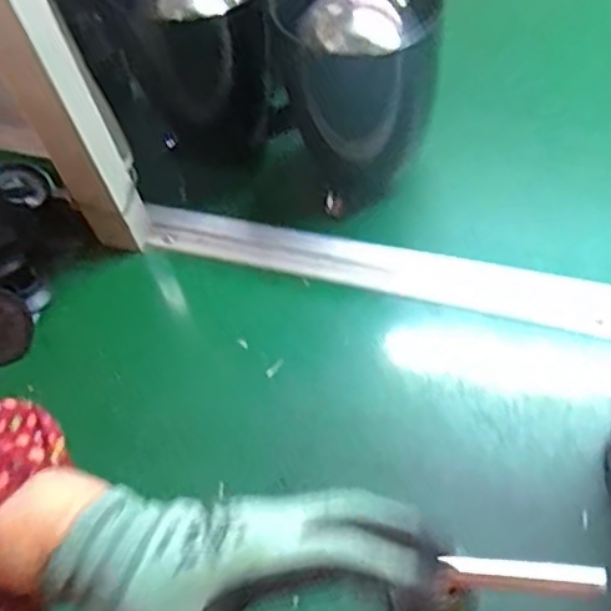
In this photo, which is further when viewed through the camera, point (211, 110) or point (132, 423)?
point (211, 110)

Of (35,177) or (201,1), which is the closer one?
(201,1)

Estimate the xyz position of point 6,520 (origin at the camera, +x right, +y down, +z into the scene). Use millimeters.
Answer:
(-134, 97, 344)

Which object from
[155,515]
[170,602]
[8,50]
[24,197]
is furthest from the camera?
[24,197]

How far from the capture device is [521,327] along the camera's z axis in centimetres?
60.2

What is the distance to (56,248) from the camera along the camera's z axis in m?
0.69

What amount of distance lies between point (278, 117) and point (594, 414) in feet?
1.27

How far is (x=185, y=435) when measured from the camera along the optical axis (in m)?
0.59

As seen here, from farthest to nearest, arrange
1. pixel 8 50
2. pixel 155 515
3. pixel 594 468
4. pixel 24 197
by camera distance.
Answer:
1. pixel 24 197
2. pixel 8 50
3. pixel 594 468
4. pixel 155 515

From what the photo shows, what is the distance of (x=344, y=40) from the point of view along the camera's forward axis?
22.31 inches

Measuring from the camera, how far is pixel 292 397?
591 mm

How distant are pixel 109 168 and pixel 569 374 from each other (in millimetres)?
401

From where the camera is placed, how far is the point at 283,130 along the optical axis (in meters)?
0.72

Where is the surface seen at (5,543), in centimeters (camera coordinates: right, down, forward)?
(-13.3, 10.6, 33.9)

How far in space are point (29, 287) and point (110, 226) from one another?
86mm

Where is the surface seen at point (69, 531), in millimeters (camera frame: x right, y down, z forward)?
(-106, 102, 342)

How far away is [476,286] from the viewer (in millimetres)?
621

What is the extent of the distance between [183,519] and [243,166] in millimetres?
441

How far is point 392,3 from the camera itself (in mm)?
585

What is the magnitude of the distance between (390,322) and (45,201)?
1.101 feet

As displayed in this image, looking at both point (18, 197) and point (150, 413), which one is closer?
point (150, 413)

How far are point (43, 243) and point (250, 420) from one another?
259 mm

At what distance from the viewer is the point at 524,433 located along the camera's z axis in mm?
558
